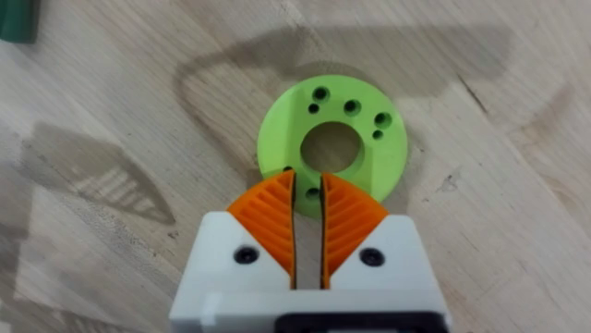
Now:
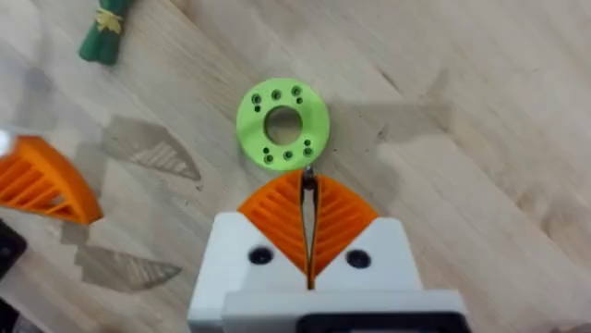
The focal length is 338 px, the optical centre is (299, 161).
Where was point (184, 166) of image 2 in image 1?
[149, 203]
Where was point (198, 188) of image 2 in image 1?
[170, 234]
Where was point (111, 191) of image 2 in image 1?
[43, 230]
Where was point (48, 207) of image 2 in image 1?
out of view
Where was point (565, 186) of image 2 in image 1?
out of view
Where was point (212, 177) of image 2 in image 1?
[192, 221]
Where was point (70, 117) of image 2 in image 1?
out of view
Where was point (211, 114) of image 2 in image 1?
[191, 131]
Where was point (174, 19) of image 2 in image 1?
out of view
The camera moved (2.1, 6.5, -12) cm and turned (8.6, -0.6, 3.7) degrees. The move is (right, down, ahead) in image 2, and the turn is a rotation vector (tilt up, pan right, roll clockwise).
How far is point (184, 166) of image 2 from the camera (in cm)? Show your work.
Match in image 1: (149, 203)
Lens distortion: small
Without the rotation = (149, 203) rotated by (-8.6, 0.6, -3.7) degrees = (153, 265)
Parallax in y = 265 - 166 = 99 px
Pixels from centre = 265 - 161 = 104 px
Depth = (focal length · move down - pixels from centre · move ahead) / parallax = (338 · 6.5 - 104 · (-12)) / 99 = (2197 - (-1248)) / 99 = 3445 / 99 = 34.8 cm
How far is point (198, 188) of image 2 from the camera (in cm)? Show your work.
Match in image 1: (170, 234)
Lens distortion: small
Without the rotation = (170, 234) rotated by (-8.6, 0.6, -3.7) degrees = (175, 297)
Parallax in y = 297 - 188 = 109 px
Pixels from centre = 297 - 161 = 136 px
Depth = (focal length · move down - pixels from centre · move ahead) / parallax = (338 · 6.5 - 136 · (-12)) / 109 = (2197 - (-1632)) / 109 = 3829 / 109 = 35.1 cm
